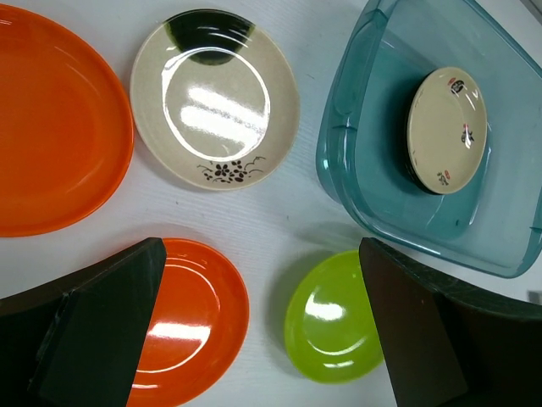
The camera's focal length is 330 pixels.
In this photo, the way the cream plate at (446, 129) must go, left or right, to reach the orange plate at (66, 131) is left.
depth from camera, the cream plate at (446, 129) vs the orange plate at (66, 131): farther
